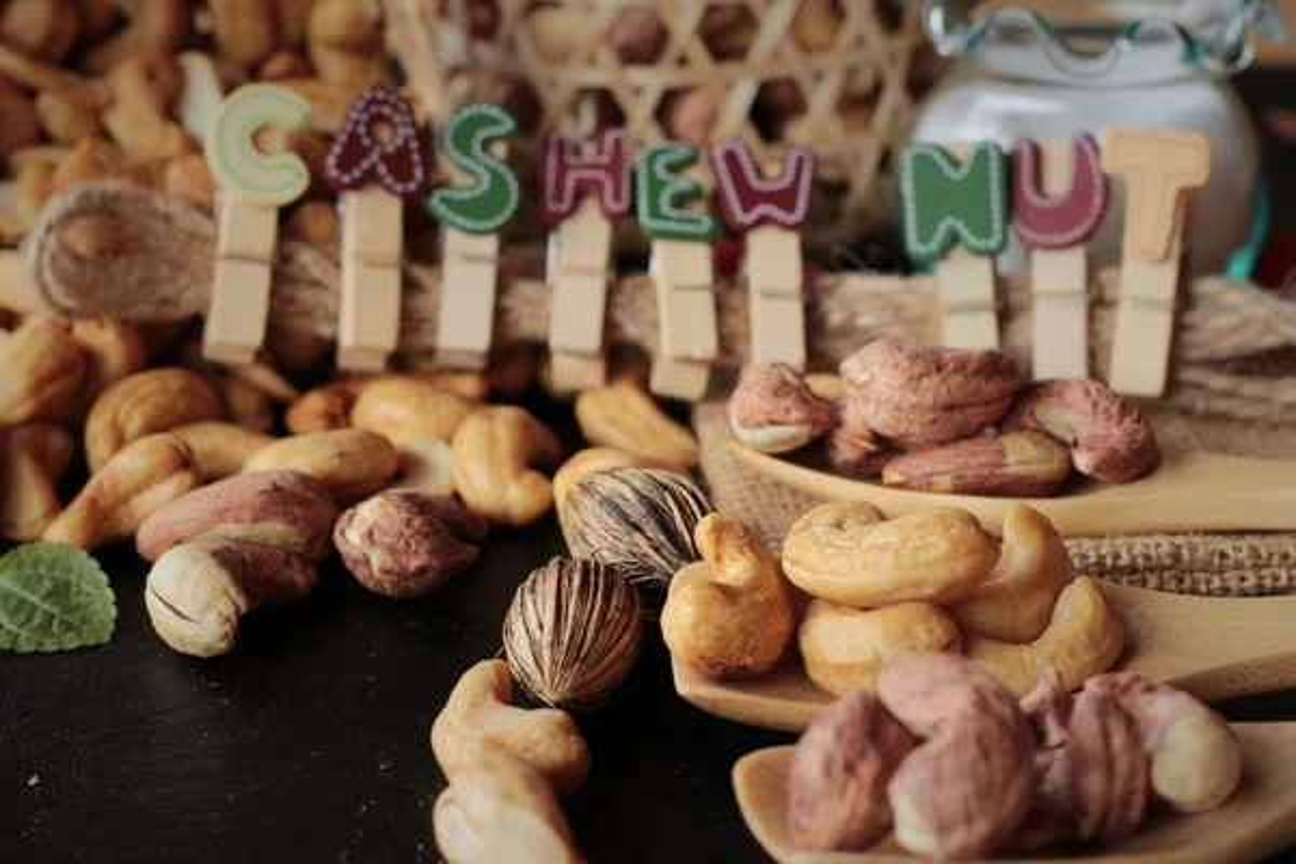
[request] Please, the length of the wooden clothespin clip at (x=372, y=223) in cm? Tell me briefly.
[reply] About 5 cm.
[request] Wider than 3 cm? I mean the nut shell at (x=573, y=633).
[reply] no
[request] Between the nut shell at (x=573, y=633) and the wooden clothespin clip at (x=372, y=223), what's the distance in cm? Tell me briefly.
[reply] Just about 11 cm.
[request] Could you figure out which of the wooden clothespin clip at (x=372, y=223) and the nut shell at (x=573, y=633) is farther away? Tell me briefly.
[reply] The more distant is the wooden clothespin clip.
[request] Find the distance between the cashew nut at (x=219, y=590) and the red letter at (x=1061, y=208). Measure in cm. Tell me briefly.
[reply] It comes to 16 cm.
